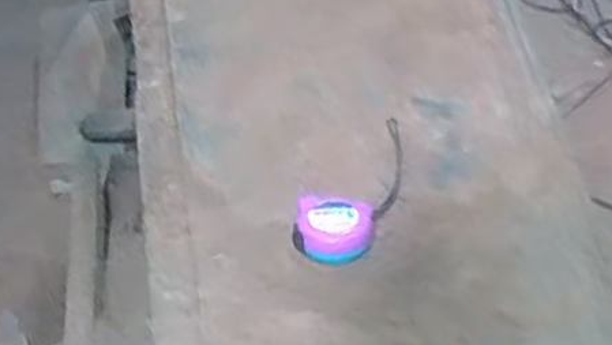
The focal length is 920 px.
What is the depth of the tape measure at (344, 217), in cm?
85.2
